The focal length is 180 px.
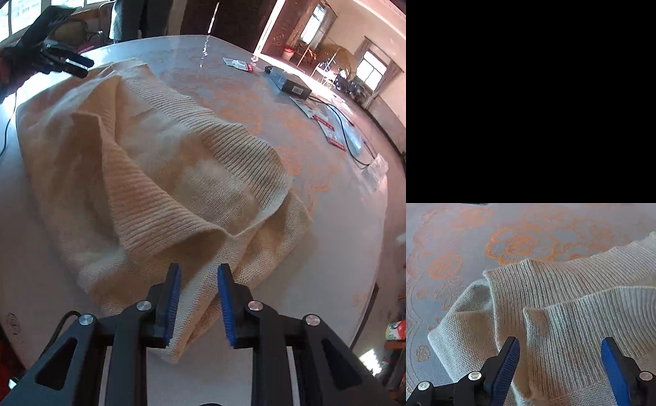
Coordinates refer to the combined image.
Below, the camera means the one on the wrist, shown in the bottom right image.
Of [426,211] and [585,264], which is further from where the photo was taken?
[426,211]

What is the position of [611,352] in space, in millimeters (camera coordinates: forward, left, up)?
(93, -44, -28)

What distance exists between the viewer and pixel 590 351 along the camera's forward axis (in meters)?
0.154

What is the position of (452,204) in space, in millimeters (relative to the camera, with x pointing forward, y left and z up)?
(387, 211, 246)

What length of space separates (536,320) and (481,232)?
0.220 metres

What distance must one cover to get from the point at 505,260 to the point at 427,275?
0.125 m

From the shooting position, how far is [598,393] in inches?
5.57

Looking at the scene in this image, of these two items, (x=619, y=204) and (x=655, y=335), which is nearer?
(x=655, y=335)

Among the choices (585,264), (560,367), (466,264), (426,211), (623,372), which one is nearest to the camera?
(623,372)

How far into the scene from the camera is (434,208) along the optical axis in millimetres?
389

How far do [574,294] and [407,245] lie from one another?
0.340 meters

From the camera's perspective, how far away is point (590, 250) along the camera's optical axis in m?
0.272

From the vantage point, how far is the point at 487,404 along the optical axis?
6.8 centimetres

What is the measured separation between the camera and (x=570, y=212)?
1.122 ft

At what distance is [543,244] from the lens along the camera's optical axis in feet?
0.915

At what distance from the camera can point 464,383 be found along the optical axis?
0.076 m

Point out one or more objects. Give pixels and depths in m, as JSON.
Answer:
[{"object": "cream ribbed knit sweater", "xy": [568, 329], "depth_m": 0.162}]

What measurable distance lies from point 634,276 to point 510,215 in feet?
0.872
